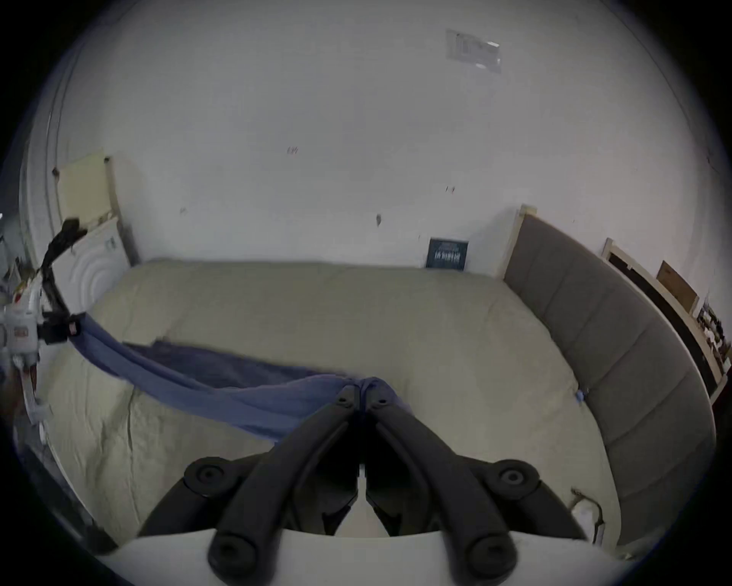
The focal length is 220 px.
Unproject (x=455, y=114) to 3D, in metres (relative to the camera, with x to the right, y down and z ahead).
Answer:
(0.325, -0.653, 0.569)

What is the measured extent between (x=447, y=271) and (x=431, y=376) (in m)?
0.488

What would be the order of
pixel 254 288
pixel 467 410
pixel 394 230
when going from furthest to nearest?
pixel 394 230, pixel 254 288, pixel 467 410

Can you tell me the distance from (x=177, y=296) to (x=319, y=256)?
1.952 ft

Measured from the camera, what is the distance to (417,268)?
2.590ft

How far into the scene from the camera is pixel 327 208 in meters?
0.812

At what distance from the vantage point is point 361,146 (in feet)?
2.208

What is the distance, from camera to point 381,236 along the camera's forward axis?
87.5 cm

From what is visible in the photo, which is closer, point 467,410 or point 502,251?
point 467,410

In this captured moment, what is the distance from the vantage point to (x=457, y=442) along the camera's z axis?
0.971ft

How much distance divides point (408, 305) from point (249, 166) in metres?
0.812

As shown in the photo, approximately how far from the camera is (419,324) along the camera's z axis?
538 mm

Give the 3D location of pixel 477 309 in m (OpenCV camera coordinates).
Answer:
(0.335, 0.048, 0.595)

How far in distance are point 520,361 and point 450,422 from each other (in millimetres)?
251

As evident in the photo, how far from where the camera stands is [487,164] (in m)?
0.666

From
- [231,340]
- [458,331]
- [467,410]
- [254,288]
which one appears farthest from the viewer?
[254,288]

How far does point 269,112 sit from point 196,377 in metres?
0.893

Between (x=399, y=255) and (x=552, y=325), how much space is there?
2.140ft

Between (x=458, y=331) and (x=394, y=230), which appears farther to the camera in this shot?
(x=394, y=230)

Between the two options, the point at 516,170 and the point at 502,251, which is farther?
the point at 502,251

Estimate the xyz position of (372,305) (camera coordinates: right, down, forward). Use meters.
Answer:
(0.017, 0.031, 0.594)

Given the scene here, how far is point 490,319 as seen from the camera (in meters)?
0.555

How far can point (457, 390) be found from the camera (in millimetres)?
382
